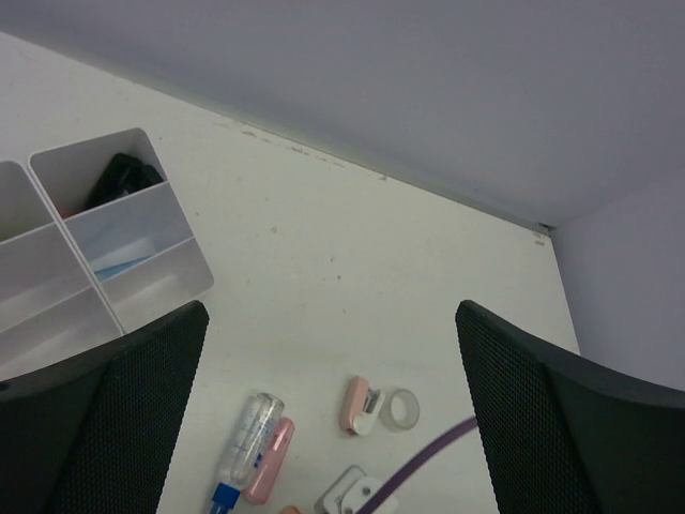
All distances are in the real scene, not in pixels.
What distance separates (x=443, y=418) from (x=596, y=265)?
1.710ft

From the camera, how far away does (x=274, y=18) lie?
49.7cm

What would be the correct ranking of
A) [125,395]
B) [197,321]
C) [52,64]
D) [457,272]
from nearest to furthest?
[125,395], [197,321], [52,64], [457,272]

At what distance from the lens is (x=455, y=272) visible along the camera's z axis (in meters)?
0.704

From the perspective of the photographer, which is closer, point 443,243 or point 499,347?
point 499,347

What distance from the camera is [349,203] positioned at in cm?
63.9

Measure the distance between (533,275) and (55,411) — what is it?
85.3cm

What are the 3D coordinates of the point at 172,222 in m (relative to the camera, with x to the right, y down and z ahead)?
(-0.172, -0.037, 0.406)

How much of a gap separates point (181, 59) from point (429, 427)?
0.589 meters

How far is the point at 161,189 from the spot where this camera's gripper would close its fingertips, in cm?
29.1

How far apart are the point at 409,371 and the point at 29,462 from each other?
53.7 centimetres

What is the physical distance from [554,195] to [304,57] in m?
0.570

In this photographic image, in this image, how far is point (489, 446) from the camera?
0.118 m

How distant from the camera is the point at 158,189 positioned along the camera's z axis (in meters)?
0.371

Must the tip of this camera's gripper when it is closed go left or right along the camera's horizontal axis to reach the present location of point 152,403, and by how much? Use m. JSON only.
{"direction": "left", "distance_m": 0.044}

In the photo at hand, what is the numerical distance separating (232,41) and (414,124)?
0.291m

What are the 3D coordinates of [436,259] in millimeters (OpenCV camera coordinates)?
(143, -1, 690)

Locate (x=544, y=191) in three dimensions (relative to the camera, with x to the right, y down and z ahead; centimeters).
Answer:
(38.5, -13.6, 81.9)

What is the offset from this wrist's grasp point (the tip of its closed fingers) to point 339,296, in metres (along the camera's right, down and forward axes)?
(-0.005, 0.024, 0.414)

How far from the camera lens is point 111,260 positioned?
0.427 meters

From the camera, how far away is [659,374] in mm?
716

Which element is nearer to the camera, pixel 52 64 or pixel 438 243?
pixel 52 64

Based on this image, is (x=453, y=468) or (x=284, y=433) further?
(x=453, y=468)

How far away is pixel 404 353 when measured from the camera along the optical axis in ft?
1.902

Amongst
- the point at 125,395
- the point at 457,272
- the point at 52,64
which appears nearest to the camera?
the point at 125,395

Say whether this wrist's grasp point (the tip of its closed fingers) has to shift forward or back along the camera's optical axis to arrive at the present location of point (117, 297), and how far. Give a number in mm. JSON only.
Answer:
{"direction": "forward", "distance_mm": 237}

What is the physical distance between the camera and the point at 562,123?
0.655 meters
